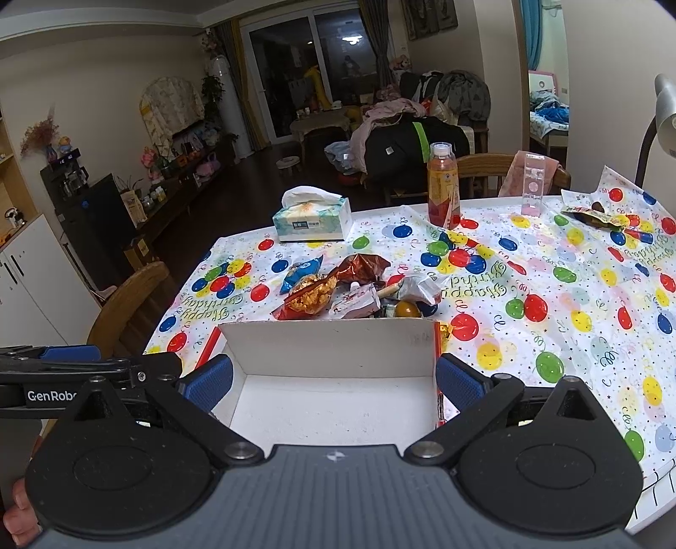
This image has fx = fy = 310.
Pixel (470, 137): less than 3.6 m from camera? (Y/N)
Y
How far off is pixel (207, 155) from whoever took this picture?
3.65 m
Okay, pixel (129, 228) versus pixel (536, 303): which one's closer to the camera?
pixel (536, 303)
